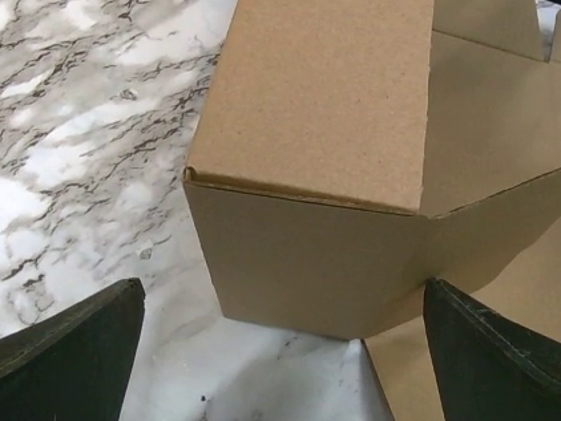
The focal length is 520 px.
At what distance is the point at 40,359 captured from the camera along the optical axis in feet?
0.307

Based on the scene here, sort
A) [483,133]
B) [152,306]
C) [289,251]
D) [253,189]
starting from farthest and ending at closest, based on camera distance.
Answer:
[483,133] → [152,306] → [289,251] → [253,189]

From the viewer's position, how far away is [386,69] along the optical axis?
11.7 cm

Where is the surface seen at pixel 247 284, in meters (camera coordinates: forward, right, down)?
(0.149, -0.009, 0.021)

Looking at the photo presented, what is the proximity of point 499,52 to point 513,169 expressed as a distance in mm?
76

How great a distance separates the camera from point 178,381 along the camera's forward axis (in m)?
0.171

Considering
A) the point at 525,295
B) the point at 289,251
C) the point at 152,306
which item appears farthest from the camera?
the point at 525,295

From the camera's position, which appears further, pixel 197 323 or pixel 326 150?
pixel 197 323

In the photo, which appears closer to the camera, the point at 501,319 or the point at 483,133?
the point at 501,319

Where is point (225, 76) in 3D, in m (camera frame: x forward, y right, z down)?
(0.113, -0.012, -0.029)

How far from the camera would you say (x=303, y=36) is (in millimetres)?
120

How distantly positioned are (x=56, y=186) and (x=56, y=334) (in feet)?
0.335

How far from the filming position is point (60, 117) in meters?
0.205

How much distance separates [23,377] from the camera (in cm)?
8.8

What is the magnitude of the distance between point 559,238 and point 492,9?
14.3 centimetres

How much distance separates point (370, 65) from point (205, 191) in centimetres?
4.7

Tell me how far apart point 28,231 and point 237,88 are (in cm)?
11.0

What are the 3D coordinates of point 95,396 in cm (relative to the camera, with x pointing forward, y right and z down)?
(11.7, -4.1, 4.2)

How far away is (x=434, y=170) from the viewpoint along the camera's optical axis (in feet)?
0.770

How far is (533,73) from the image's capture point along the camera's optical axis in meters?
0.280

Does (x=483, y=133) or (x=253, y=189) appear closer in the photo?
(x=253, y=189)

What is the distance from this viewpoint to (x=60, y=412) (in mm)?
101

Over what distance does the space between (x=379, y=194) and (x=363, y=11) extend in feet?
0.165
